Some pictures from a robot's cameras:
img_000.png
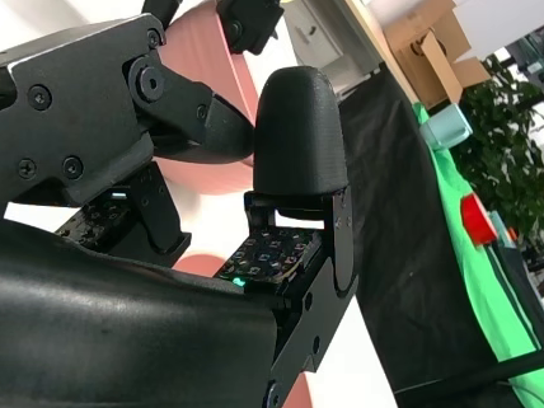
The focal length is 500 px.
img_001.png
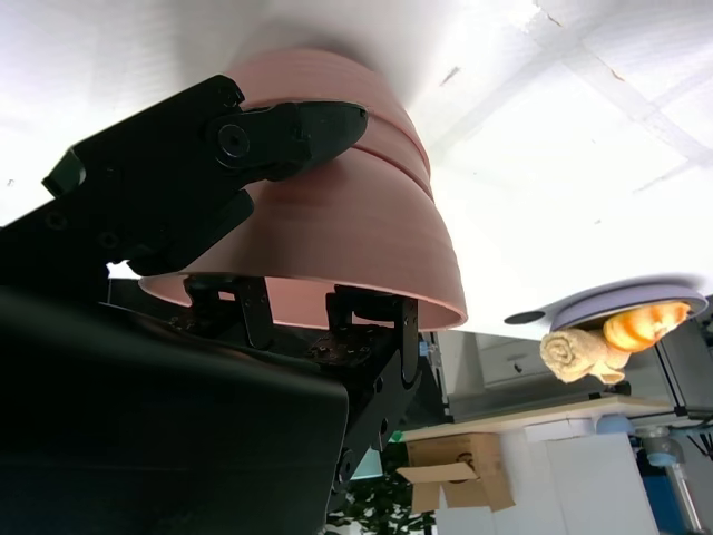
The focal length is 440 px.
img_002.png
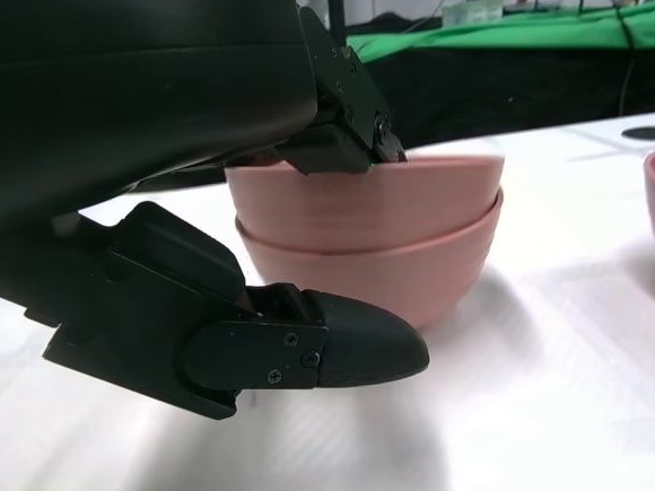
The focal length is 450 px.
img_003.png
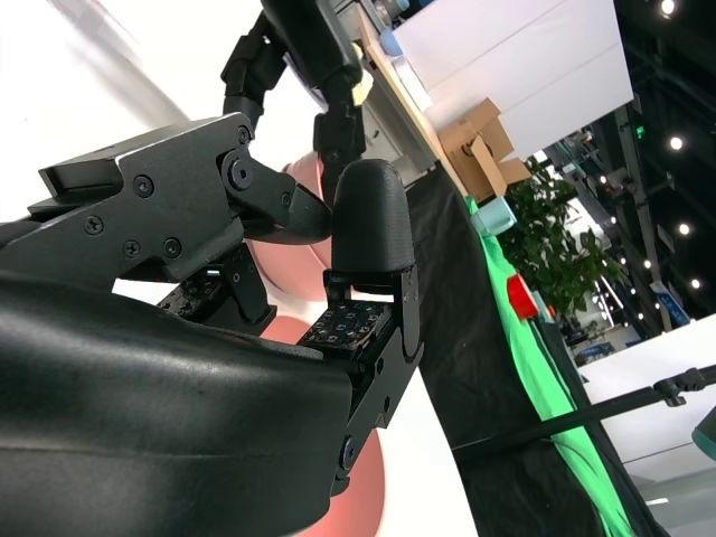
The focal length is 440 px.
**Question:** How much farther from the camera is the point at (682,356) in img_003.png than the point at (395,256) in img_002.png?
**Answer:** 231.7cm

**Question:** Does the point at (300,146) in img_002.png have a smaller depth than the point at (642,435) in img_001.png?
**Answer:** Yep

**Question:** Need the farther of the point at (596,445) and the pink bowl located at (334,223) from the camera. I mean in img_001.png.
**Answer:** The point at (596,445)

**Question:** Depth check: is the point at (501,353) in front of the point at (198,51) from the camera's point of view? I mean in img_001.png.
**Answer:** Nope

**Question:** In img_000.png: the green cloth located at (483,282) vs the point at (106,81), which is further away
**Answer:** The green cloth located at (483,282)

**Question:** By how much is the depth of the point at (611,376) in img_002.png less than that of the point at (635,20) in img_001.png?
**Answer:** 4.9cm

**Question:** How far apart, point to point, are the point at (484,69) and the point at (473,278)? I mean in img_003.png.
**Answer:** Roughly 145.5cm

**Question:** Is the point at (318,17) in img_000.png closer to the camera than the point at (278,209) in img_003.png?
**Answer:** Nope

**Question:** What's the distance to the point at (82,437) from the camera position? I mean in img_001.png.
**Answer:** Roughly 5.4cm

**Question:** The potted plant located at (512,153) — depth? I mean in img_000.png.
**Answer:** Roughly 330.4cm

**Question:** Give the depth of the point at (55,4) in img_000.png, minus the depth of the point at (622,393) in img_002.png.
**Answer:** 19.4cm

